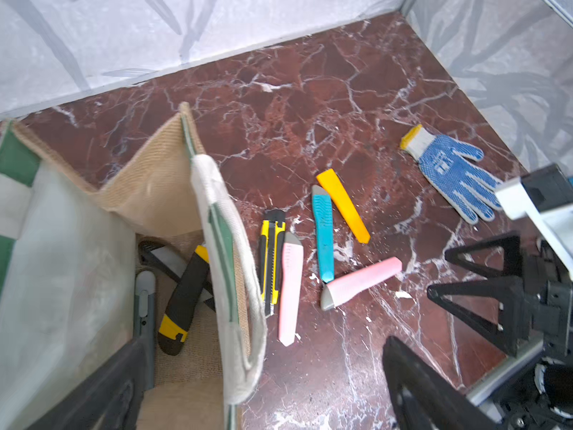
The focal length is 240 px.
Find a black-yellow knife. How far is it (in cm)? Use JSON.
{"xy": [184, 294], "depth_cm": 33.3}
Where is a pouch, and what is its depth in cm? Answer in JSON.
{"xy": [48, 242], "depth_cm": 20.2}
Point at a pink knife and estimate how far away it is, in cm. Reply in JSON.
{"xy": [360, 282], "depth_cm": 38.8}
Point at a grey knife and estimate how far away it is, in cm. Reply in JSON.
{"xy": [145, 309], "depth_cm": 34.0}
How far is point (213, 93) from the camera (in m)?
0.491
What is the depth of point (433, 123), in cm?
52.8
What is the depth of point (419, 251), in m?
0.430
